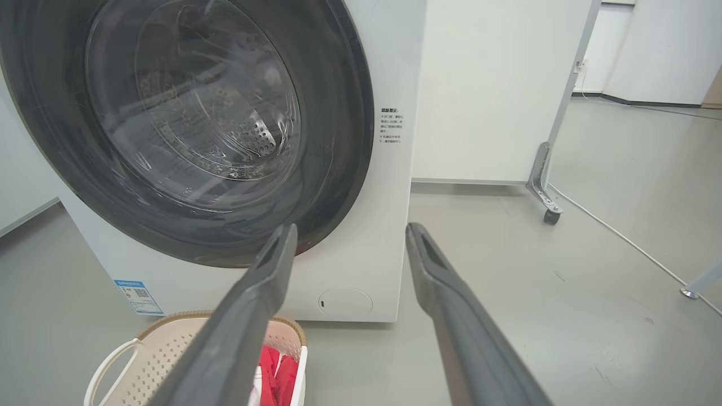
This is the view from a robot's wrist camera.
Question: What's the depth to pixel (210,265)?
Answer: ~44.4 centimetres

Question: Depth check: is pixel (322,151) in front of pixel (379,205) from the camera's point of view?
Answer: yes

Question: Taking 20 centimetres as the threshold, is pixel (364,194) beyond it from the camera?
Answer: yes

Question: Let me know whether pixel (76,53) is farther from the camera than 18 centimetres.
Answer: yes

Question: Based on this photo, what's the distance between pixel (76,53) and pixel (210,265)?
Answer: ~32.8 centimetres

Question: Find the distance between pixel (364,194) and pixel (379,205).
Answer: ~3.0 centimetres

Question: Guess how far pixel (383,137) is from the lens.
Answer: ~35.5 centimetres

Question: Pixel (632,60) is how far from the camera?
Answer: ~214.8 centimetres

